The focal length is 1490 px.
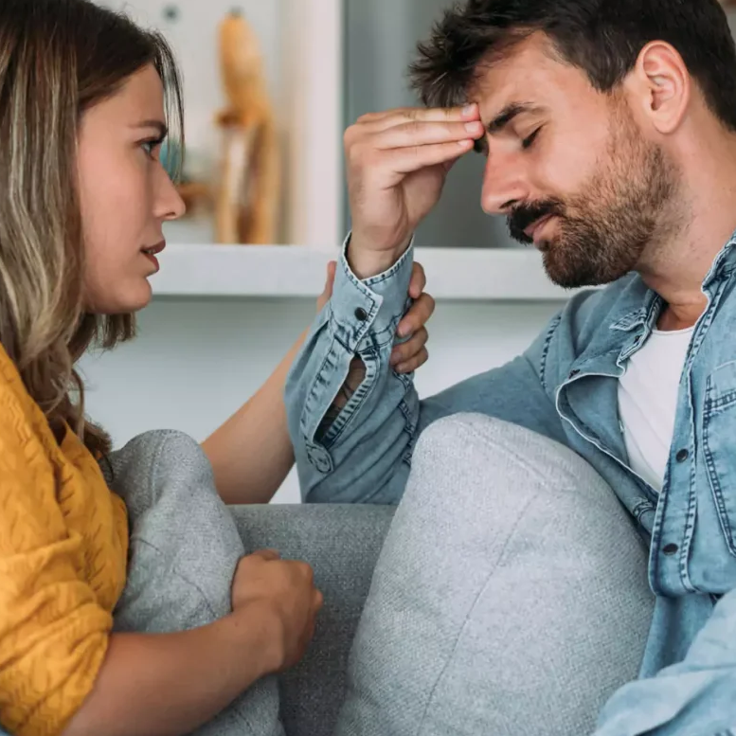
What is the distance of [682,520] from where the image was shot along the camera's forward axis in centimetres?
137

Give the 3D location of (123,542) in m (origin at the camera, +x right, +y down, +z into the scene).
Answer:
(-0.20, 0.14, 1.23)

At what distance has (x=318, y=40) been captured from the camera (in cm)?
344

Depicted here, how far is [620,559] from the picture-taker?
1.24 m

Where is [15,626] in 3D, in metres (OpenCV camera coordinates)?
(-0.23, 0.17, 0.98)

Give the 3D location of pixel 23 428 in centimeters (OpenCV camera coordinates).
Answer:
(-25, 4, 106)

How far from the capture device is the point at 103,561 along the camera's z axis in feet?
3.87

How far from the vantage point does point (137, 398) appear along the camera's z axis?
6.79ft

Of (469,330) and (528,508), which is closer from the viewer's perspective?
(528,508)

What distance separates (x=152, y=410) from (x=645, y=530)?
2.67ft

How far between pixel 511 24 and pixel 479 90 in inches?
3.1

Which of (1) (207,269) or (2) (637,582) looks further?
(1) (207,269)

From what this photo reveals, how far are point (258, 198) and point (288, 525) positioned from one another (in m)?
2.07

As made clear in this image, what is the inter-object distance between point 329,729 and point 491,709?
260mm

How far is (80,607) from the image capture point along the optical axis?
3.34 ft

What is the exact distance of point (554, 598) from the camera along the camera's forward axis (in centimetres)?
119

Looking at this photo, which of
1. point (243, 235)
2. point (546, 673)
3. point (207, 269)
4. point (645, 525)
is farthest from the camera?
point (243, 235)

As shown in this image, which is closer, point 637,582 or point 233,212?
point 637,582

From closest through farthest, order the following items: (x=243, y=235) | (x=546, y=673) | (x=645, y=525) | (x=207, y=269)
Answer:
(x=546, y=673) → (x=645, y=525) → (x=207, y=269) → (x=243, y=235)

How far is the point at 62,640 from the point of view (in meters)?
1.00

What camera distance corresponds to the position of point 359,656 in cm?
128

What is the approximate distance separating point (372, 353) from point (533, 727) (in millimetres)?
571

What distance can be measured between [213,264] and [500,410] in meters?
0.43
